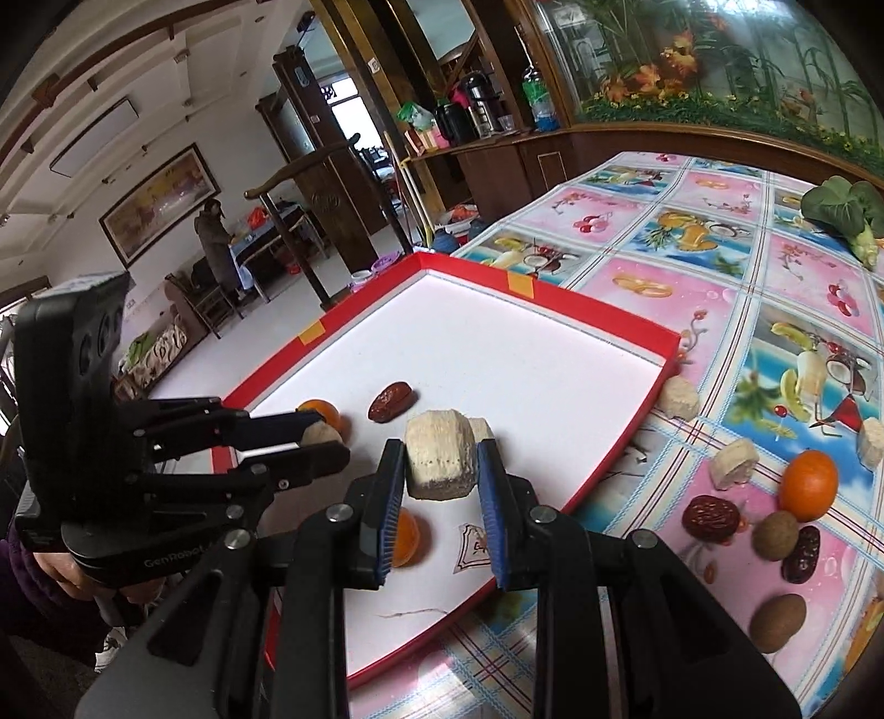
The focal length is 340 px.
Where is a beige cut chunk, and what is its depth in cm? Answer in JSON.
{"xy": [440, 443], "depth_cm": 11.2}
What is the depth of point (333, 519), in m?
0.075
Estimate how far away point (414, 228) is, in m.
2.397
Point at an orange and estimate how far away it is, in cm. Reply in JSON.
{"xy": [406, 532], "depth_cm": 13.7}
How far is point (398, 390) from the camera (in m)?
0.211
